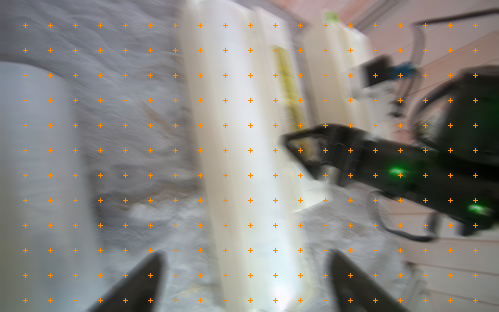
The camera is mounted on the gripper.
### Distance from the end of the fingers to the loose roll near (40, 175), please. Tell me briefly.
138 millimeters, roughly.

